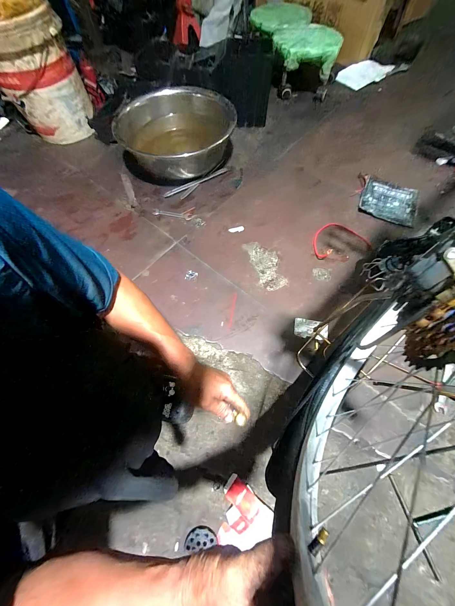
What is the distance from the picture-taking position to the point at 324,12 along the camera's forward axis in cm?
100.8

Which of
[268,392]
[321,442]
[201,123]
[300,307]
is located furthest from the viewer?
[201,123]

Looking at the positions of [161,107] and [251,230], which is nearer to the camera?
[251,230]

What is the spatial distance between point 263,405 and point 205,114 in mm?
1061

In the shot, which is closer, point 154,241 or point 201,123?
point 154,241

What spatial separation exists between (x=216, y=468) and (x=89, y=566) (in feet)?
1.06

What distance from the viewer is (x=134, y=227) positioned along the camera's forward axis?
2.440 feet

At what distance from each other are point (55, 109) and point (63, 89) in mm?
87

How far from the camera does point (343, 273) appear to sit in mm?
644

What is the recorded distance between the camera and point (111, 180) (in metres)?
0.86

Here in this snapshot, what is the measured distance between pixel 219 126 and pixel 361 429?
109.6cm

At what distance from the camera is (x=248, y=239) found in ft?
2.34

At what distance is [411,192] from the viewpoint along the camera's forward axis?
0.74m

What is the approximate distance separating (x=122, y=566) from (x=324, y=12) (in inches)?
75.09

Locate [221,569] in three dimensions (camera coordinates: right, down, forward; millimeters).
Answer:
(-6, 245, 197)

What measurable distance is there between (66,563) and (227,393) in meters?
0.25

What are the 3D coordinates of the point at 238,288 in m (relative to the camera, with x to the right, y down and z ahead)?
(0.033, -0.044, 0.640)

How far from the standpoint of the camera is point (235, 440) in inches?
20.29

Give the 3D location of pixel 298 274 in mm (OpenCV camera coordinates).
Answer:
(220, -90, 664)

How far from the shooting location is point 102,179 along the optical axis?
2.864ft

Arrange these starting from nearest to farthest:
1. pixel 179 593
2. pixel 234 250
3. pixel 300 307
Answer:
pixel 179 593, pixel 300 307, pixel 234 250

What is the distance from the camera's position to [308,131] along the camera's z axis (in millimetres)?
1069

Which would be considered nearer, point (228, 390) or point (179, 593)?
point (179, 593)
